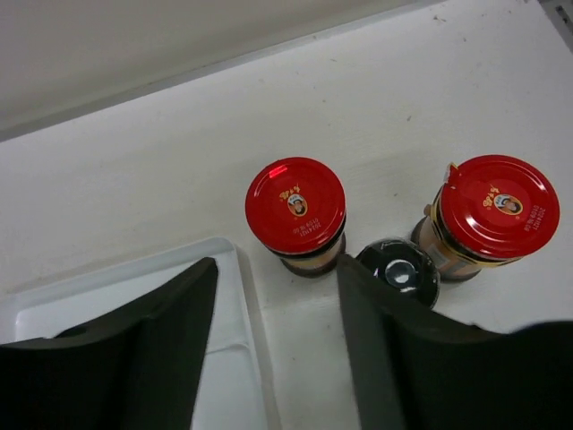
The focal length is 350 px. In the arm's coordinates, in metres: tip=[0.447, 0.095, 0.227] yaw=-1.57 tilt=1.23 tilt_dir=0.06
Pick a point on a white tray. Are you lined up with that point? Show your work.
White tray: pixel (40, 313)
Going straight down, the gripper lands at: (322, 310)
Gap right in the picture ≈ -0.304 m
Gap up in the picture ≈ 0.006 m
Picture right, in the arm's axes = (cos(yaw), sin(yaw)) = (cos(-1.57), sin(-1.57)) = (0.001, -1.000)
Picture up, in the arm's axes = (-sin(yaw), cos(yaw)) = (1.000, 0.001)
Move = gap right · picture right + gap up · picture up = -0.304 · (0.001, -1.000) + 0.006 · (1.000, 0.001) = (0.006, 0.304) m
New position = tip + move = (0.447, 0.095) + (0.006, 0.304) = (0.453, 0.399) m
Length of the move = √(0.006² + 0.304²) = 0.304 m
Lined up (within 0.02 m)? 0.304 ≥ 0.02, so no
